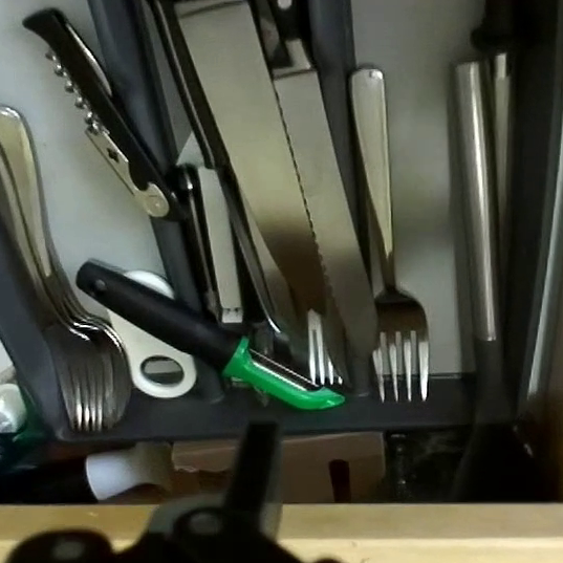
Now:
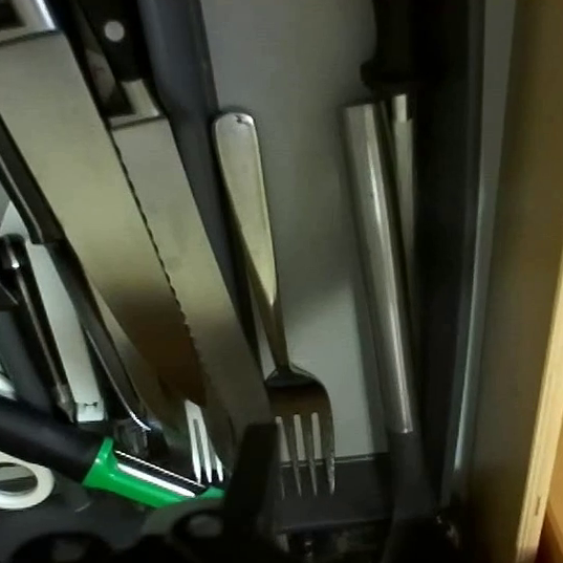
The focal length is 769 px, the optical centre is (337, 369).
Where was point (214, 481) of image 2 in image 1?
[323, 384]
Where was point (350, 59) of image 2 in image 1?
[464, 24]
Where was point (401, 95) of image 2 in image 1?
[501, 55]
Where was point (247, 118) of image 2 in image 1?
[377, 73]
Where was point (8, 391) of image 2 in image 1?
[170, 294]
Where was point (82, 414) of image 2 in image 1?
[226, 317]
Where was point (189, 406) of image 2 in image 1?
[311, 316]
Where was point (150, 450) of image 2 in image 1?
[276, 354]
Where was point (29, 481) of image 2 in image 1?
[177, 375]
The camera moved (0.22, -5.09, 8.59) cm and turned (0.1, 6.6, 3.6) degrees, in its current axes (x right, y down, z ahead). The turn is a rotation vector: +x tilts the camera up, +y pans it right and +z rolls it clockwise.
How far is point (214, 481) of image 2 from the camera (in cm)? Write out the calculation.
Same point in image 1: (323, 384)
Lens distortion: small
With the camera's turn undone = (323, 384) rotated by (-0.1, -6.6, -3.6) degrees = (235, 389)
Disparity in y = 389 − 481 = -92 px
Pixels from centre = 389 − 369 = 20 px
Depth = (focal length × move down − pixels from centre × move ahead) / disparity = (769 × (-5.09) − 20 × 8.59) / (-92) = (-3914.21 − 171.8) / (-92) = -4086.01 / (-92) = 44.4 cm
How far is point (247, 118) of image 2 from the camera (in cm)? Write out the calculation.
Same point in image 1: (377, 73)
Lens distortion: small
With the camera's turn undone = (377, 73) rotated by (-0.1, -6.6, -3.6) degrees = (270, 75)
Disparity in y = 75 − 118 = -43 px
Pixels from centre = 75 − 369 = -294 px
Depth = (focal length × move down − pixels from centre × move ahead) / disparity = (769 × (-5.09) − (-294) × 8.59) / (-43) = (-3914.21 − (-2525.46)) / (-43) = -1388.75 / (-43) = 32.3 cm
